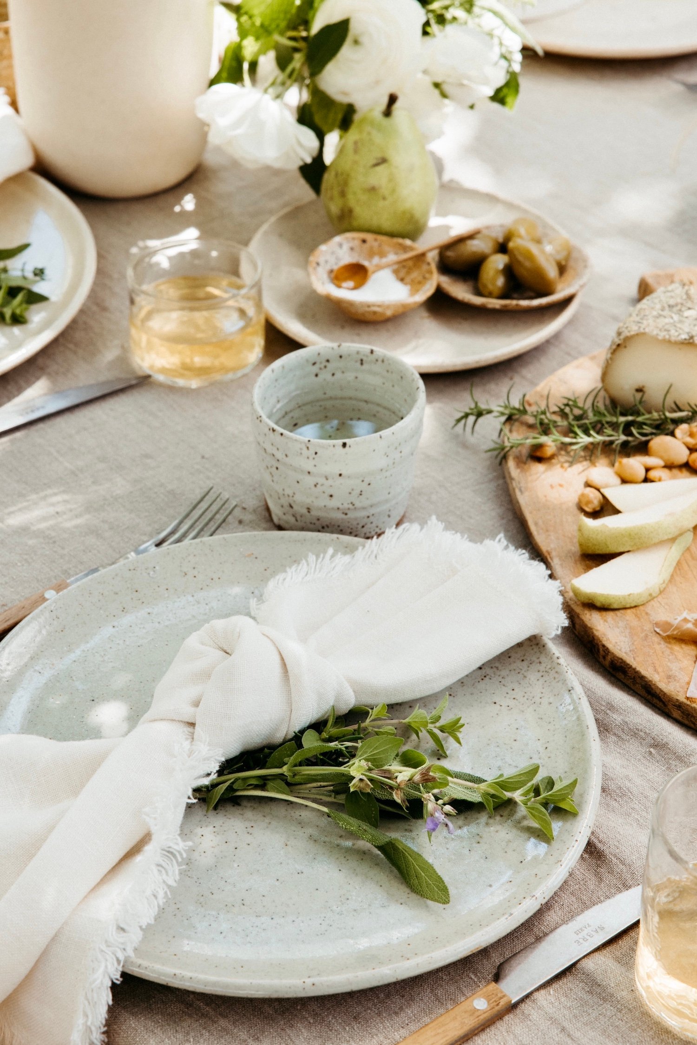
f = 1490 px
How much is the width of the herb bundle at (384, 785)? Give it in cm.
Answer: About 6.1 centimeters, judging by the image.
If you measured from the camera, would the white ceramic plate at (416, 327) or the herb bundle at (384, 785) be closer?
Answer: The herb bundle is in front.
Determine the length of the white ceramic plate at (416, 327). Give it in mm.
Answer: I'd guess 198 millimeters.
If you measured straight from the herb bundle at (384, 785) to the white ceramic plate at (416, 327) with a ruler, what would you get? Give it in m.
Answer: Somewhere around 0.406 meters.
